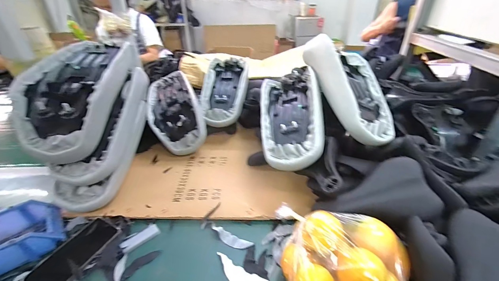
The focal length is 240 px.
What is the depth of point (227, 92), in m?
0.891
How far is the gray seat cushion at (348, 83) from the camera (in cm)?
66.4
